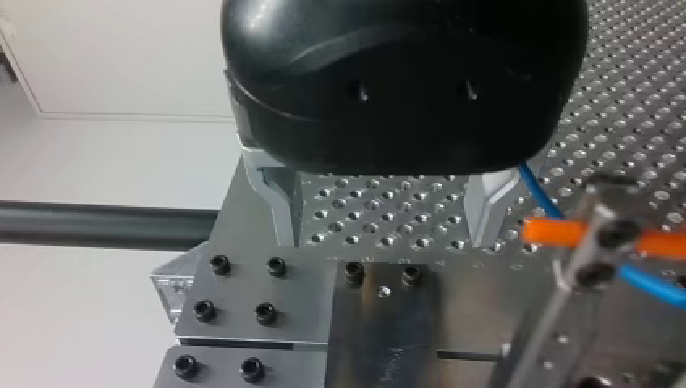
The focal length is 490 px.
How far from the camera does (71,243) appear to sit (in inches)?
13.38

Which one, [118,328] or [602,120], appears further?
[118,328]

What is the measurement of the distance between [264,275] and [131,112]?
1.499m

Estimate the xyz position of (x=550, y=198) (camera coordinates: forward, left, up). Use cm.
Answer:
(31.1, -12.8, 0.7)

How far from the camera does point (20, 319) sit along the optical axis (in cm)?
107.8

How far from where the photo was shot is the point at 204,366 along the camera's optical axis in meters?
0.225

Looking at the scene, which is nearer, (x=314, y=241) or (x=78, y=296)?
(x=314, y=241)

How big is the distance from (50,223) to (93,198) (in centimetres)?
109.8

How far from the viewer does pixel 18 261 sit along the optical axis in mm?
1193

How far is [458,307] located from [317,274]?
0.075m

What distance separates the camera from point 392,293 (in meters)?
0.249

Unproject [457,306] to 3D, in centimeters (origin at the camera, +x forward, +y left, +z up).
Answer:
(24.9, -5.5, -4.9)

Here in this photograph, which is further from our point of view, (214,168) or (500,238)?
(214,168)

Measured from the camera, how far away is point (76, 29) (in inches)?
54.50

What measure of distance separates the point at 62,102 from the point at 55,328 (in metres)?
0.819

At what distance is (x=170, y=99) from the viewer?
1531mm

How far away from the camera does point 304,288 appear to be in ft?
0.839
